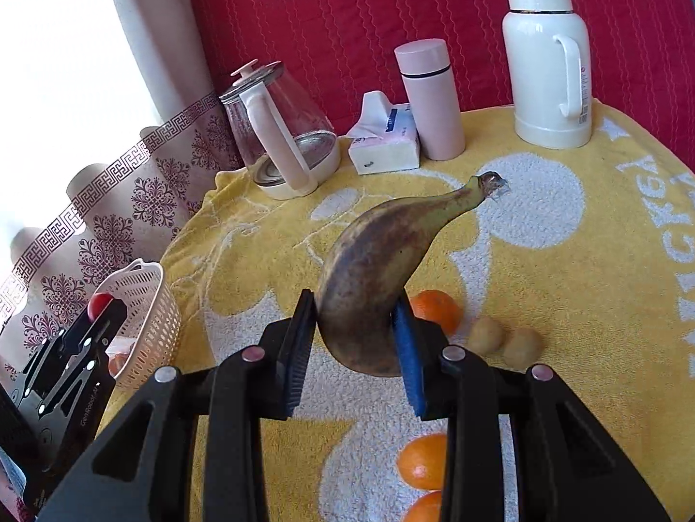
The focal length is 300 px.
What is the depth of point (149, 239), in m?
0.625
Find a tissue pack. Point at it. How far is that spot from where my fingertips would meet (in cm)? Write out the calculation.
Where the fingertips would meet: pixel (355, 303), depth: about 12.9 cm
Tissue pack: pixel (394, 149), depth: about 37.9 cm
Ahead = object depth - fingertip depth = 37.9 - 12.9 = 25.0 cm
Right of the fingertips: about 5.3 cm
Down from the fingertips: about -12.9 cm
Distance = sqrt(ahead^2 + right^2 + down^2) = sqrt(25.0^2 + 5.3^2 + (-12.9)^2) = 28.6 cm
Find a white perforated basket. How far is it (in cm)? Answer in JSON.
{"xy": [139, 285], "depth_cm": 30.8}
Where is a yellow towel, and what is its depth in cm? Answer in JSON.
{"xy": [607, 249], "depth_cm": 19.3}
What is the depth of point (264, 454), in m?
0.166
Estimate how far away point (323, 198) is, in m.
0.408
